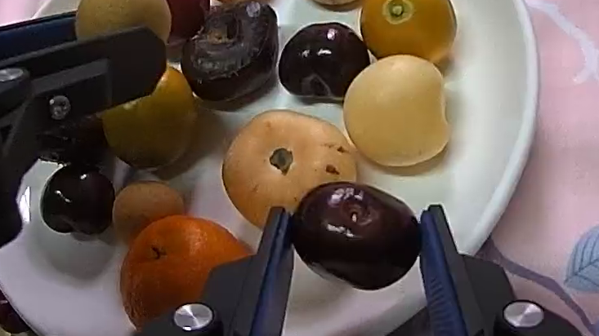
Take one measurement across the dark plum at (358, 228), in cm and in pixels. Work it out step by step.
Physical span ≈ 2.3 cm
Edge pixels: (339, 280), (374, 187)
Span in the image = √((374 − 339)² + (280 − 187)²) = 99 px
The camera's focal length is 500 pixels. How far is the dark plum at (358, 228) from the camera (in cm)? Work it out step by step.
Distance from the camera = focal length × physical span ÷ span in the image = 500 × 2.3 ÷ 99 = 11.6 cm
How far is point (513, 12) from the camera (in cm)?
18.6
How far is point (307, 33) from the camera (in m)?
0.198
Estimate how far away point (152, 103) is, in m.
0.180
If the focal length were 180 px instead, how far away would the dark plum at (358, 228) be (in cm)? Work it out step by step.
Distance from the camera = focal length × physical span ÷ span in the image = 180 × 2.3 ÷ 99 = 4.2 cm
